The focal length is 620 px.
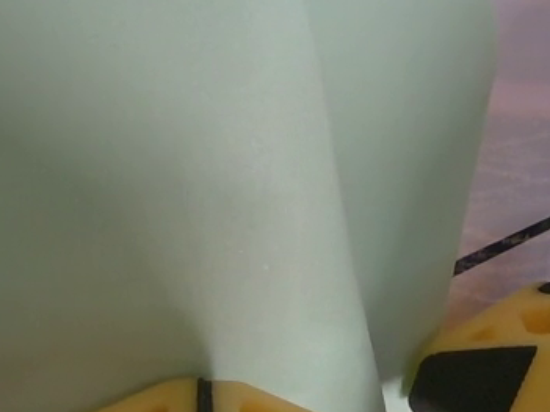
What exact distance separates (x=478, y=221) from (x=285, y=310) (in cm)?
6.8

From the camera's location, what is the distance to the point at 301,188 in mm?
102

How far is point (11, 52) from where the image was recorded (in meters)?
0.063

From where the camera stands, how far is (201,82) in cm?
8.3

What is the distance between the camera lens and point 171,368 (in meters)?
0.090

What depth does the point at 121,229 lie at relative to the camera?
79mm

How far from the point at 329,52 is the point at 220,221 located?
0.108ft

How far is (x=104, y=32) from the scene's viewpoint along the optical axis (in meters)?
0.070

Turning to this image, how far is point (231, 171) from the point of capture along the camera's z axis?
9.0cm

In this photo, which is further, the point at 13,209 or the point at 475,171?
the point at 475,171

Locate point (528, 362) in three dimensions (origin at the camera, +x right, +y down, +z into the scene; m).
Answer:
(0.050, 0.031, 0.132)

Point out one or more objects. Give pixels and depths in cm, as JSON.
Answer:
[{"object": "green paper", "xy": [168, 119], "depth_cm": 8.0}]

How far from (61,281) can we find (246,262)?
0.103 feet

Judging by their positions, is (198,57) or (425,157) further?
(425,157)

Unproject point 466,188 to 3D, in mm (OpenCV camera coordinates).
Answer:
(42, -4, 145)

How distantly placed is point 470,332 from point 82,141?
0.101 metres

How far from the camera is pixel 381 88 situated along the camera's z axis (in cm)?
11.2
